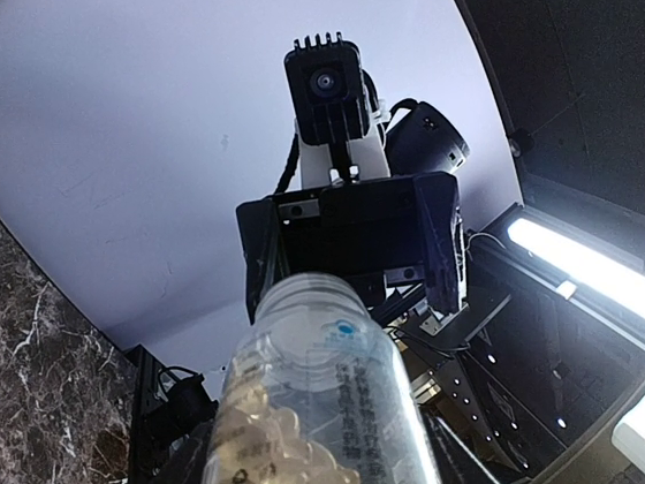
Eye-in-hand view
Point (495, 205) sits 90.3 cm from the camera.
Measured from the camera, the closer of point (344, 272) and point (42, 91) is point (344, 272).
Point (48, 42) is at a depth of 49.2 cm.
distance from point (42, 91) to point (495, 25) is roughly 274.1 cm
Between point (495, 205) and point (48, 42), the distance is 100.4 cm.
The estimated depth of point (38, 275) from the camera is 54.1 cm.
